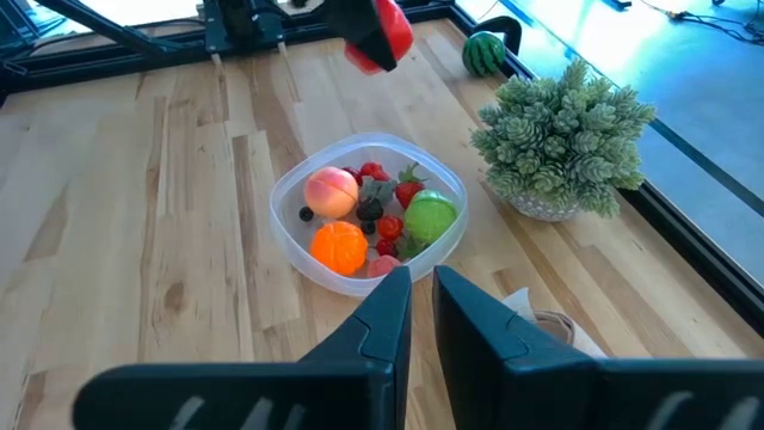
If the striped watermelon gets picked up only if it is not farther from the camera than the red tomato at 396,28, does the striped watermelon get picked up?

no

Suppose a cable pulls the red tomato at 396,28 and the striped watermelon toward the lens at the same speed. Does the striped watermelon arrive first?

no

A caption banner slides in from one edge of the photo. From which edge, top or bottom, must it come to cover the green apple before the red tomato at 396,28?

bottom

